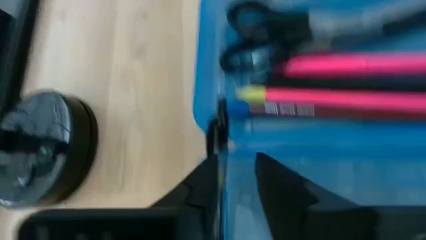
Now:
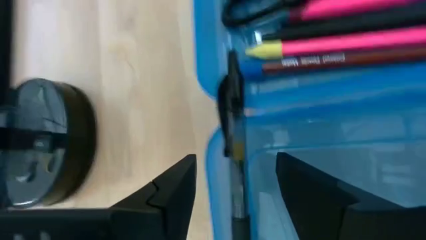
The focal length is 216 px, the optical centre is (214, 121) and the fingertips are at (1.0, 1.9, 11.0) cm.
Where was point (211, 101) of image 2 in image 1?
[202, 134]
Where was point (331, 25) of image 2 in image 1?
[311, 81]
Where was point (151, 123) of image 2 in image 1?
[148, 143]
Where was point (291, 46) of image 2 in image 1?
[273, 92]
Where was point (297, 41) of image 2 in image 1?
[279, 89]
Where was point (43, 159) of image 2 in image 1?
[44, 165]
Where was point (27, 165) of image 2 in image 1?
[28, 168]
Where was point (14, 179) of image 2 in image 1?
[13, 180]
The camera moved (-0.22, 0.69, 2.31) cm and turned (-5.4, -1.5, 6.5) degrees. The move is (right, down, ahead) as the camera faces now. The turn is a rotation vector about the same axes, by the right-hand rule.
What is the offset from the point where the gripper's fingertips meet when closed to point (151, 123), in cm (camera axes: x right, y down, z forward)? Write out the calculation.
In image 1: (148, 143)
Lens distortion: small
Corrected for the turn = (148, 143) rotated by (5.4, 1.5, -6.5) degrees = (156, 129)
Parallax in y = 129 − 123 = 6 px, too small to triangulate
Depth by eye ≈ 17.6 cm
Right of the camera = (x − centre x) × depth / focal length = (151 − 214) × 17.6 / 216 = -5.1 cm
Down from the camera = (y − centre y) × depth / focal length = (123 − 121) × 17.6 / 216 = 0.2 cm
Offset = (right, down, depth) − fingertips = (-5.1, 0.2, 17.6) − (1.0, 1.9, 11.0) = (-6.1, -1.7, 6.6) cm
Between the fingers? no
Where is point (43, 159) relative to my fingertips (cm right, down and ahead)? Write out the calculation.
In image 1: (44, 165)
Lens distortion: small
Corrected for the turn = (44, 165) rotated by (5.4, 1.5, -6.5) degrees = (61, 161)
Parallax in x = 61 − 43 = 18 px
Pixels from centre = 61 − 214 = -153 px
Depth = (focal length × move right − pixels from centre × move ahead) / parallax = (216 × (-0.22) − (-153) × 2.31) / 18 = (-47.52 − (-353.43)) / 18 = 305.91 / 18 = 17.0 cm
Right of the camera ≈ -13.7 cm
Down from the camera ≈ 3.0 cm
Offset = (right, down, depth) − fingertips = (-13.7, 3.0, 17.0) − (1.0, 1.9, 11.0) = (-14.7, 1.1, 6.0) cm
Between the fingers? no
